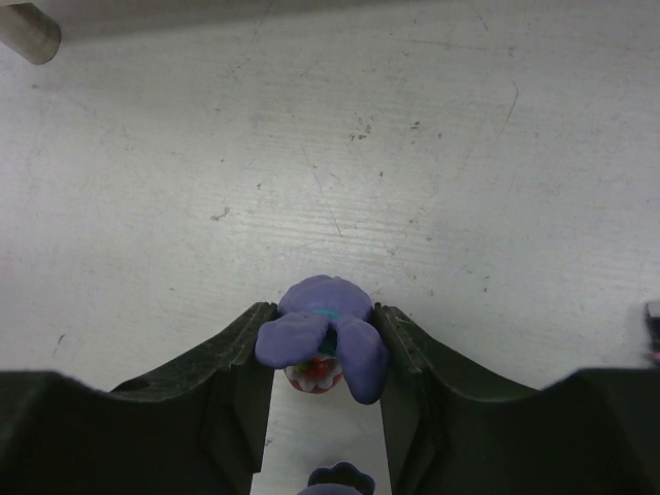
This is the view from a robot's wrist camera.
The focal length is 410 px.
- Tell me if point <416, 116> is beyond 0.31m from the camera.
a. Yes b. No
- b
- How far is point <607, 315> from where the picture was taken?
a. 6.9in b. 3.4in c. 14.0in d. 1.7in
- a
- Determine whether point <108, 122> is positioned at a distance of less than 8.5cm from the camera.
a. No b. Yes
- a
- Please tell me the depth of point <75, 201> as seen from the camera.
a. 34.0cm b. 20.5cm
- b
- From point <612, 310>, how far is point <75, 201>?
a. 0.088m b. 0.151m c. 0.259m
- c
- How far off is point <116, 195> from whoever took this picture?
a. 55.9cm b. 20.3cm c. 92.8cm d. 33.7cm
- b
